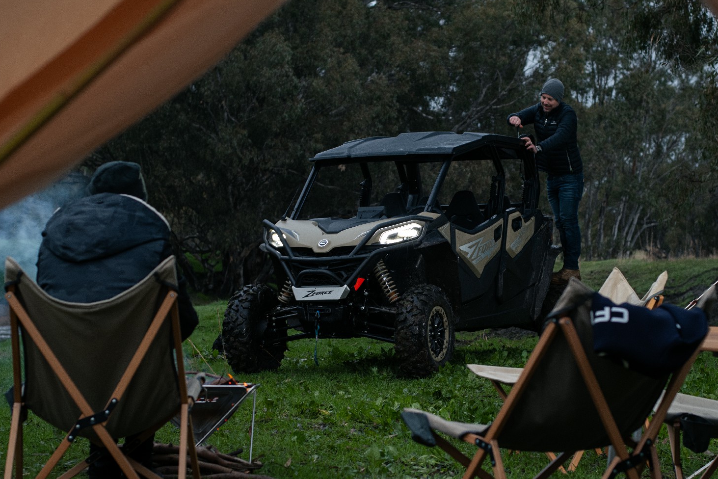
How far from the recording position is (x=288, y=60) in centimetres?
2137

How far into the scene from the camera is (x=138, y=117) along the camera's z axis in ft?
9.06

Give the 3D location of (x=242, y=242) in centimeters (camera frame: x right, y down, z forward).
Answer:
(-277, 6, 2265)

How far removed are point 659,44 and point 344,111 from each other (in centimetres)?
1055

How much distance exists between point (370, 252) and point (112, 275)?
12.4 feet

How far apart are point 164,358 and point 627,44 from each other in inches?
464

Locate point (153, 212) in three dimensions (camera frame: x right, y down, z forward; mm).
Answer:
(-914, -120, 4274)

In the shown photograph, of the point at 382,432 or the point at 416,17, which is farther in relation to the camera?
the point at 416,17

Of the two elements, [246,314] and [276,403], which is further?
[246,314]

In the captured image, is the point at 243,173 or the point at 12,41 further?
the point at 243,173

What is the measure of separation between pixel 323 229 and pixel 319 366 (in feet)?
4.55

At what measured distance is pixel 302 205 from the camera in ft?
28.9

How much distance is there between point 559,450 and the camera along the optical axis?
336 centimetres

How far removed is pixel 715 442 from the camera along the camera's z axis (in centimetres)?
540

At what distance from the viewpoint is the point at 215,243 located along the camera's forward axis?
22841 millimetres

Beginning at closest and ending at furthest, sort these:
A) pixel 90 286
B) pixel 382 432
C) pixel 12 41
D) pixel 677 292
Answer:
pixel 12 41, pixel 90 286, pixel 382 432, pixel 677 292

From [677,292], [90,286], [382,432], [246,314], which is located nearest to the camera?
[90,286]

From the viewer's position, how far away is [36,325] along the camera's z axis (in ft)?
12.1

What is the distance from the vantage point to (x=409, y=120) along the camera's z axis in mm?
25207

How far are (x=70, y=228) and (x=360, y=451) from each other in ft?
6.64

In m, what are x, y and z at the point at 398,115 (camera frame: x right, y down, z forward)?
(1.05, -3.25, 24.68)

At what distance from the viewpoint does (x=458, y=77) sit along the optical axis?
83.0 feet

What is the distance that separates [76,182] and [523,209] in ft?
33.0
